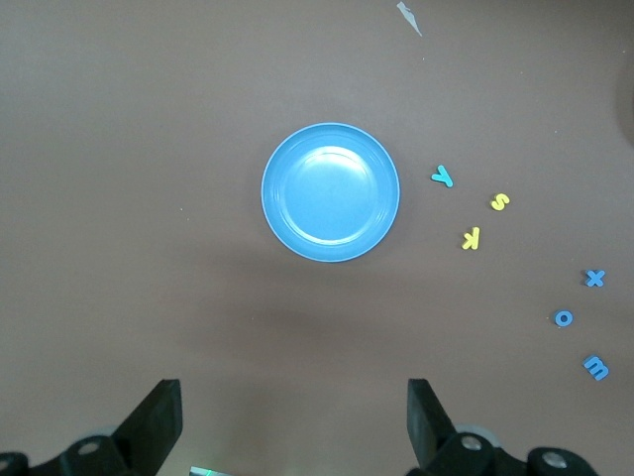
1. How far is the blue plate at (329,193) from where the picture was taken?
It's 56.4 centimetres away.
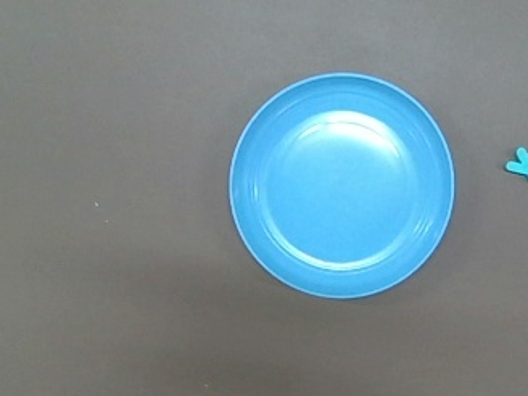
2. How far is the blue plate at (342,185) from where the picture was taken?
It's 56.5 centimetres away.
